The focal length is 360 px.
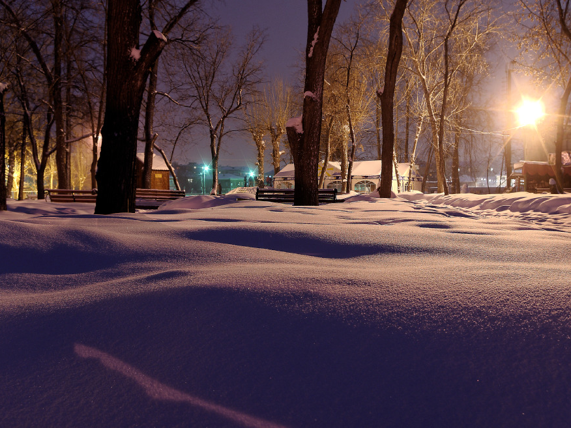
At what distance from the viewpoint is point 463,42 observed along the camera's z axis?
17292mm

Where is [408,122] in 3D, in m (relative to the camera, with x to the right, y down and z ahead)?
(10.07, -7.46, 28.96)

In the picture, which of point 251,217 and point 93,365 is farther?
point 251,217

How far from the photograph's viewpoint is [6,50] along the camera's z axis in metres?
12.1

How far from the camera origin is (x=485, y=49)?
16.6m

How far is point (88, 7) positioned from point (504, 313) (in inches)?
561

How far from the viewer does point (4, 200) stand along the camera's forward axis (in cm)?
705

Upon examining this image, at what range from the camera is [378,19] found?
1547 centimetres

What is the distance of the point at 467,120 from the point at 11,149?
31349 mm

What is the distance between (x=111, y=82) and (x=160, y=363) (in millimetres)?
5671

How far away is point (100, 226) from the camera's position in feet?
11.2

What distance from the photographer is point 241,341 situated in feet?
3.76

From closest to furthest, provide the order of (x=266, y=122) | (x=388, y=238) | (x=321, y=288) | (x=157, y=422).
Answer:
(x=157, y=422), (x=321, y=288), (x=388, y=238), (x=266, y=122)

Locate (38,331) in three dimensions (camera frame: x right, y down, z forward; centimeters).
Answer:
(-86, 41, 127)

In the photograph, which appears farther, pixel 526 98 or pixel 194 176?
pixel 194 176

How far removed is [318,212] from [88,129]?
68.2 feet

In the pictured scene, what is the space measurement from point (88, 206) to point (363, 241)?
9.89 m

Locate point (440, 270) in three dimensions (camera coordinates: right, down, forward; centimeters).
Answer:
(83, 30, 188)

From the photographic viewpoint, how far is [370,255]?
2563 mm

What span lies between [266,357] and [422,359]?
1.50 feet

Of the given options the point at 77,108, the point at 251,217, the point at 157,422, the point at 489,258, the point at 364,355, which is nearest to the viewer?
the point at 157,422

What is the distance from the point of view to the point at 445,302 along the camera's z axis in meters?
1.33

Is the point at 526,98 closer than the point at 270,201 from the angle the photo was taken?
No
